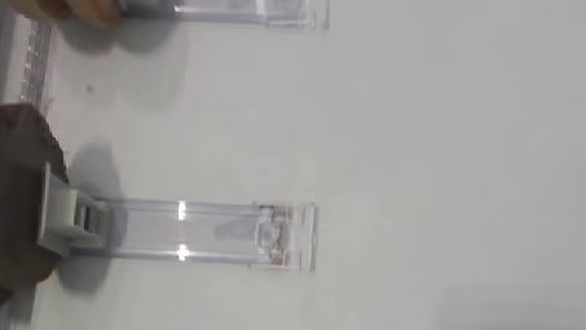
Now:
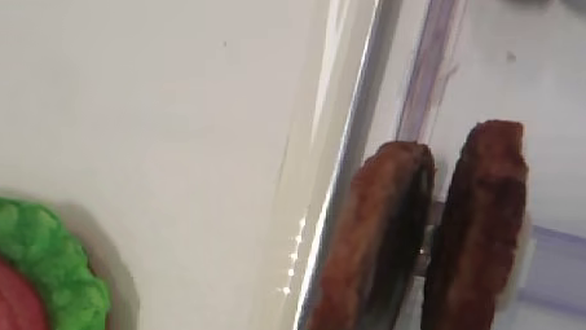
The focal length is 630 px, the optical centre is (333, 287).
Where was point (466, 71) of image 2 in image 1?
[59, 102]
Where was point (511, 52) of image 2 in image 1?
[90, 85]
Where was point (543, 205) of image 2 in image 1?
[129, 183]
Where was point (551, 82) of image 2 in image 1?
[121, 100]
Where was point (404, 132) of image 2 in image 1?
hidden
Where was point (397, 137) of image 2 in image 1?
hidden
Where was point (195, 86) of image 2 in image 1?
out of view
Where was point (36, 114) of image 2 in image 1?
out of view
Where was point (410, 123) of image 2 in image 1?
hidden
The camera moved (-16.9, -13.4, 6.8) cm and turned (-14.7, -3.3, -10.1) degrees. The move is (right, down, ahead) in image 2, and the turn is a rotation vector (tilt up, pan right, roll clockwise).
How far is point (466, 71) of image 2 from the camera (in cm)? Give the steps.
In image 1: (59, 102)
Lens distortion: small
With the camera's turn undone = (59, 102) rotated by (14.7, 3.3, 10.1) degrees = (124, -134)
Shift in x = 124 - 466 = -342 px
Pixels from centre = 124 - 333 = -209 px
Depth = (focal length * move right - pixels from centre * move ahead) / shift = (630 * (-16.9) - (-209) * 6.8) / (-342) = (-10647 - (-1421.2)) / (-342) = -9225.8 / (-342) = 27.0 cm
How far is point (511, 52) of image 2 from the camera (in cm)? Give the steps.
In image 1: (90, 85)
Lens distortion: small
With the camera's turn undone = (90, 85) rotated by (14.7, 3.3, 10.1) degrees = (160, -150)
Shift in x = 160 - 511 = -351 px
Pixels from centre = 160 - 333 = -173 px
Depth = (focal length * move right - pixels from centre * move ahead) / shift = (630 * (-16.9) - (-173) * 6.8) / (-351) = (-10647 - (-1176.4)) / (-351) = -9470.6 / (-351) = 27.0 cm
